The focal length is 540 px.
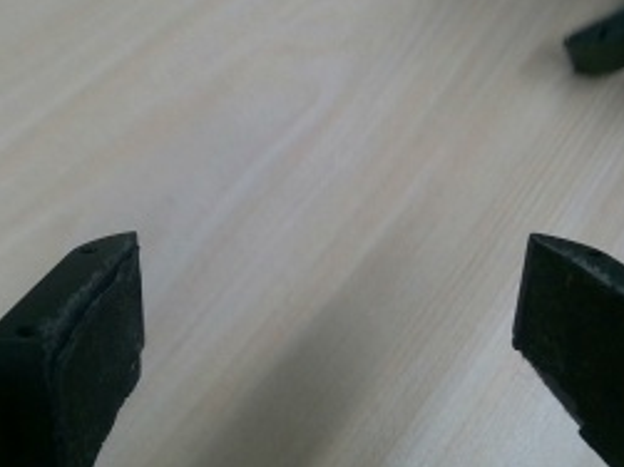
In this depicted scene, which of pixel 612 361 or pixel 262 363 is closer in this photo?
pixel 612 361

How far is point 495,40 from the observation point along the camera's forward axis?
0.206m

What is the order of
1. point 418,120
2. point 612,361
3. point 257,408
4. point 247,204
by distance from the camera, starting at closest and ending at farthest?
point 612,361 → point 257,408 → point 247,204 → point 418,120

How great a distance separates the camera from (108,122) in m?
0.171

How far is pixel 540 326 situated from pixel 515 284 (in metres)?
0.073

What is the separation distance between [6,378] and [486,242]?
14.2cm

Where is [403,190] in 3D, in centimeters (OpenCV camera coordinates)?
(2.9, -1.4, 17.5)

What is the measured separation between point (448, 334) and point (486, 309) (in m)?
0.015

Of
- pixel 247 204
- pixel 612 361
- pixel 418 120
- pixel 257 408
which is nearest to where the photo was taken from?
pixel 612 361

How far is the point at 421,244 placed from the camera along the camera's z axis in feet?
0.553

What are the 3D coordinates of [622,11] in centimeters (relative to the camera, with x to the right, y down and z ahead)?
(10.1, -7.3, 18.1)

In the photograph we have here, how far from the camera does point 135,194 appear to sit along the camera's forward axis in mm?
163

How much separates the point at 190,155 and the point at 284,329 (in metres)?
0.063

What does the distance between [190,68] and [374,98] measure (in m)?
0.064

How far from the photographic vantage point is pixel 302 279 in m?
0.159

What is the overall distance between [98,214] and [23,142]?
35 millimetres

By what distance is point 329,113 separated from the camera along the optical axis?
0.184m

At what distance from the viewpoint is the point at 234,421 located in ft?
0.465

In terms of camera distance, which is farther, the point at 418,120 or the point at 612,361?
the point at 418,120

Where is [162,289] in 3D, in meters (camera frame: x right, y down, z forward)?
(-0.043, 0.016, 0.153)

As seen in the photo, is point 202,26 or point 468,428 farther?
point 202,26

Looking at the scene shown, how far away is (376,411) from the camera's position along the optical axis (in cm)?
14.8

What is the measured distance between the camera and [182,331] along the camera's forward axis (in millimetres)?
149
